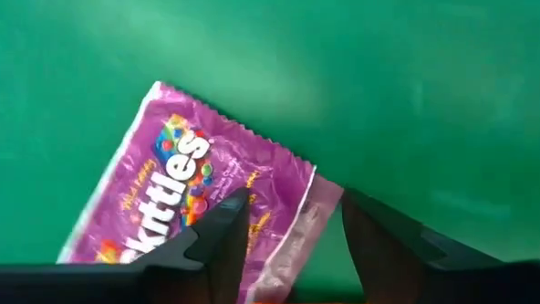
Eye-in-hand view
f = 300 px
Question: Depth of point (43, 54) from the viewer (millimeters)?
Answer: 133 mm.

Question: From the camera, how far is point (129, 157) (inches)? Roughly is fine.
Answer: 5 in.

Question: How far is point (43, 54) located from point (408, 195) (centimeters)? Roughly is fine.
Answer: 16 cm.

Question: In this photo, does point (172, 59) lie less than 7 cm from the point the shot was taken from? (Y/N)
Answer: N.

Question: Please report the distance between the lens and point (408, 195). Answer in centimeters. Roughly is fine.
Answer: 10 cm.

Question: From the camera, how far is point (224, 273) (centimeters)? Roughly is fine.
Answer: 7 cm.

